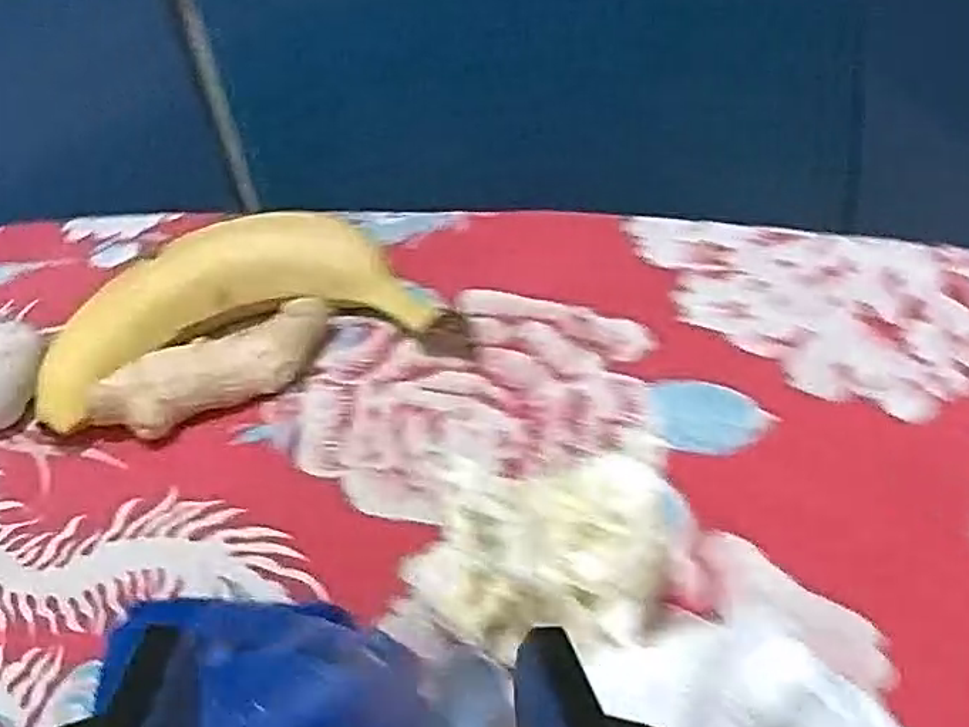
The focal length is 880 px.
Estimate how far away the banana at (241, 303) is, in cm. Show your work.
Physical size ≈ 13.0 cm
Endpoints: (48, 347), (390, 271)
Size in pixels = √((390 - 48)² + (347 - 271)²) = 350 px
Depth = focal length × physical size / size in pixels = 880 × 13.0 / 350 = 32.7 cm
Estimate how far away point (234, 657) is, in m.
0.195
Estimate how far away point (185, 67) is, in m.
0.488
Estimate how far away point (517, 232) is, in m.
0.353
